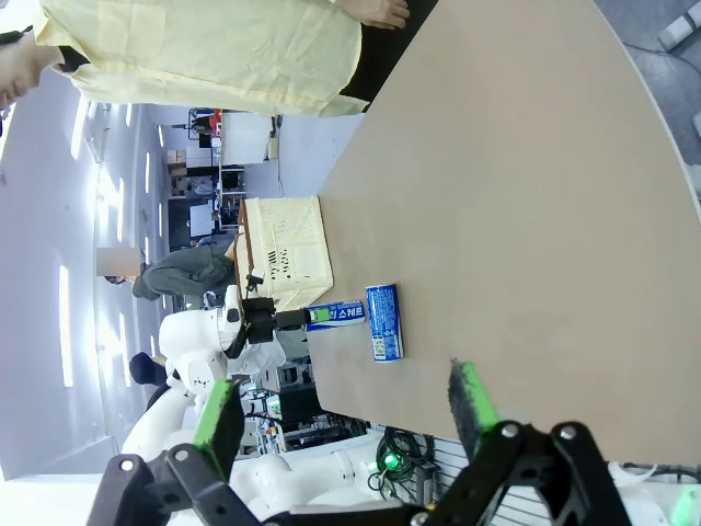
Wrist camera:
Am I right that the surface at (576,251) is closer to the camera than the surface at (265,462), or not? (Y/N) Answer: Y
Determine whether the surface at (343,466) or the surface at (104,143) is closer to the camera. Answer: The closer one is the surface at (343,466).
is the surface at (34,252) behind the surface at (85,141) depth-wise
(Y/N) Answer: N
